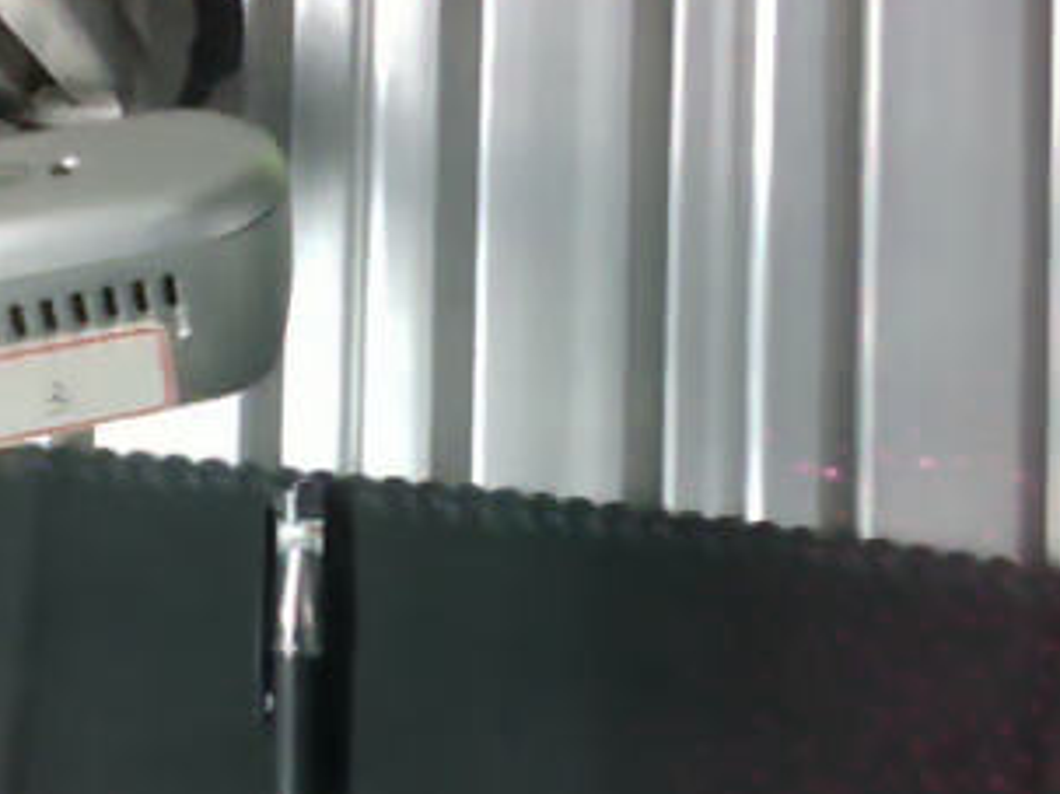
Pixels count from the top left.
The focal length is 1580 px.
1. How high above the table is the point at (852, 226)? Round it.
0 centimetres.
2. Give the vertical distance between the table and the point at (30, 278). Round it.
18 centimetres.
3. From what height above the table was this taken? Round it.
33 centimetres.
